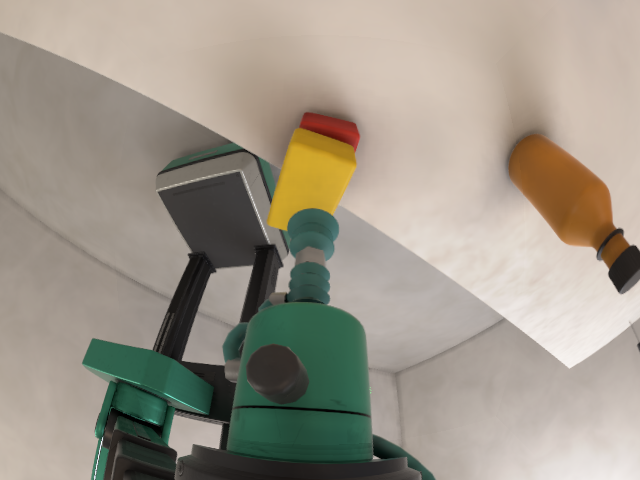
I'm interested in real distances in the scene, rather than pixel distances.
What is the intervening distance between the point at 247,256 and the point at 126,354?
28.18 inches

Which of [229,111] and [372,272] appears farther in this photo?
[372,272]

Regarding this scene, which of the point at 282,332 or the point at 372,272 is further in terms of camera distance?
the point at 372,272

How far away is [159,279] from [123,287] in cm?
36.1

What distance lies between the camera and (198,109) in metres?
0.161

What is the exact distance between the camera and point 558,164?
0.124 meters

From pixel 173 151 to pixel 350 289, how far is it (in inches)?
51.97

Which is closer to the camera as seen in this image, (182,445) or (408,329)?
(182,445)

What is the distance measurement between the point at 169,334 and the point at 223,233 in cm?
46.8

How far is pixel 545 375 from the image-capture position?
139.1cm

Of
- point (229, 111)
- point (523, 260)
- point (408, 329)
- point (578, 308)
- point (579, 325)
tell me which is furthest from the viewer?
point (408, 329)

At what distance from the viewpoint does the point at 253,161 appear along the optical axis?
88.1 cm

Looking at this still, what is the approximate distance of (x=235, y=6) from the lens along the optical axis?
11.2cm

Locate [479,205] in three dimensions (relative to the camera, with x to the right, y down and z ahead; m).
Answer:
(0.149, -0.032, 0.211)

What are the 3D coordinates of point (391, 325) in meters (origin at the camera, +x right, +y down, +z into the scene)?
(0.589, 0.704, 2.014)

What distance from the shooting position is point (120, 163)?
1.059m

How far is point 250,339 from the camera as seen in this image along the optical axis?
0.069 metres

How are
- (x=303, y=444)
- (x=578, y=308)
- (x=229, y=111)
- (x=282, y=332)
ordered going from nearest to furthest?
(x=303, y=444)
(x=282, y=332)
(x=229, y=111)
(x=578, y=308)

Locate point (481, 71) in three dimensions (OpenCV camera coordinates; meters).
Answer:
(0.114, -0.119, 0.133)

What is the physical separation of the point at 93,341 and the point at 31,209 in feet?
6.810

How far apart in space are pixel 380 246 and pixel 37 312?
2438 mm

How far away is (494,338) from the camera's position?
2020mm

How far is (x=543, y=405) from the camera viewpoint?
126.0 centimetres
